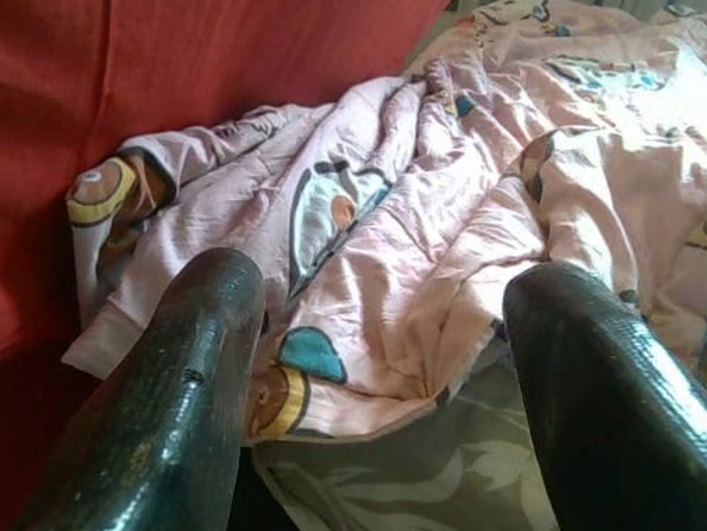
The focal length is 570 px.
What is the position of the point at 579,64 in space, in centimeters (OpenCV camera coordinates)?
(40.6, -36.1, 101.1)

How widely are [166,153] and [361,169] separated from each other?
0.18 m

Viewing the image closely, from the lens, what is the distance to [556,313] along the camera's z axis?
0.274ft

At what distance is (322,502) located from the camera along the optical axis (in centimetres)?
46.8

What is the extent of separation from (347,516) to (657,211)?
0.37 m

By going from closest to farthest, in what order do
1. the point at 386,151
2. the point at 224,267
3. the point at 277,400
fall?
the point at 224,267
the point at 277,400
the point at 386,151

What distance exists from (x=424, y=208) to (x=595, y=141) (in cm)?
18.9

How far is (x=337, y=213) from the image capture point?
484 mm

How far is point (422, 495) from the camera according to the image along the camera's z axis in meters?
0.42

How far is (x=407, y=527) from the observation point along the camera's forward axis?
1.435 feet

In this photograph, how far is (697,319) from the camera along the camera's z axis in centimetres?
44.6

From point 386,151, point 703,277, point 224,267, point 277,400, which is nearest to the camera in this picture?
point 224,267

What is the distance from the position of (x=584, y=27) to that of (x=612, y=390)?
4.310ft

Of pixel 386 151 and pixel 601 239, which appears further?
pixel 386 151

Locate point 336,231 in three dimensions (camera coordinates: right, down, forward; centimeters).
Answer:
(-1.5, -2.8, 47.4)

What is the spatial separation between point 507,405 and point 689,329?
162 mm

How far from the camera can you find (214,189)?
1.498ft

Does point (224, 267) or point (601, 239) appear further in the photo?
point (601, 239)

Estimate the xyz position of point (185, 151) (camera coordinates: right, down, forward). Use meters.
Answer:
(-0.137, -0.092, 0.453)

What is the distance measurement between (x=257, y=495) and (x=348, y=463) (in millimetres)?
143

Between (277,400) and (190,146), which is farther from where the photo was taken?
(190,146)

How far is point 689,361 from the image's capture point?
17.12 inches

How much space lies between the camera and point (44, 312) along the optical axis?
15.59 inches
